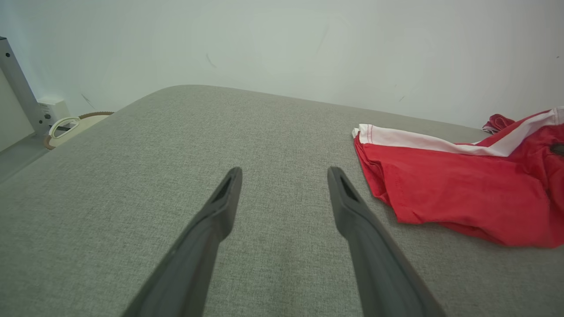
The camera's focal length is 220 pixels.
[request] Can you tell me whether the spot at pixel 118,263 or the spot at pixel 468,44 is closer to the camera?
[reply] The spot at pixel 118,263 is the nearer one.
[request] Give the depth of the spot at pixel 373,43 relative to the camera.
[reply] It's roughly 51.9 centimetres from the lens.
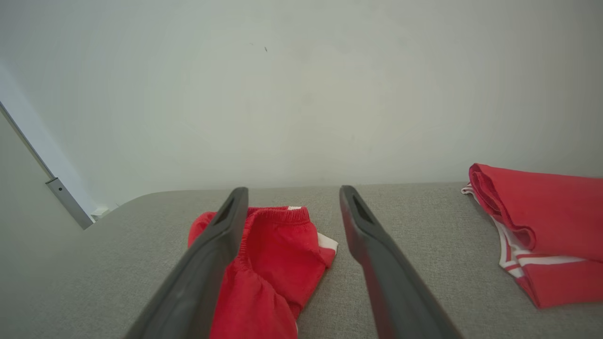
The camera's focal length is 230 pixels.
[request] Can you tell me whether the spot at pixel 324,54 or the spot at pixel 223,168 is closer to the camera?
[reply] The spot at pixel 324,54 is the nearer one.
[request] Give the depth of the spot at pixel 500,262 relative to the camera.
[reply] It's roughly 19.0 centimetres from the lens.
